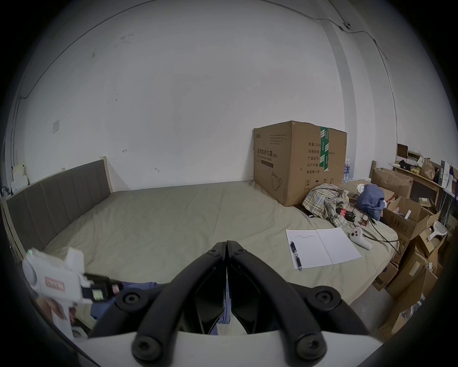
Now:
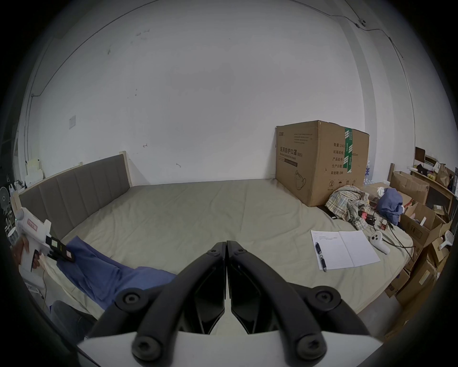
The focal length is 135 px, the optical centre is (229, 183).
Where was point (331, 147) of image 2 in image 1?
[306, 147]
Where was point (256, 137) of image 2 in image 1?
[233, 140]
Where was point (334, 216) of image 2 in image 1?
[311, 214]
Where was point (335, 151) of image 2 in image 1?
[311, 150]
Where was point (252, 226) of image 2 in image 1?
[226, 228]
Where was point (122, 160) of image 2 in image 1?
[102, 166]
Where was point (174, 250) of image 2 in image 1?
[149, 252]
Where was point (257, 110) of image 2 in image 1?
[234, 114]
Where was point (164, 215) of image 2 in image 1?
[142, 219]
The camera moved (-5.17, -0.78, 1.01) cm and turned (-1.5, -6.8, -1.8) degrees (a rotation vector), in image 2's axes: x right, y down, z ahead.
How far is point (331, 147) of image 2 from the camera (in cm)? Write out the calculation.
Match in image 1: (306, 147)
Lens distortion: too large to triangulate
Depth by eye ≈ 60.5 cm
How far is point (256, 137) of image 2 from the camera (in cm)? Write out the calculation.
Match in image 1: (233, 140)
Lens distortion: small
Without the rotation = (233, 140) rotated by (1.5, 6.8, 1.8) degrees = (251, 136)
Parallax in x = 251 - 256 = -5 px, too small to triangulate
Depth by eye ≈ 117.3 cm
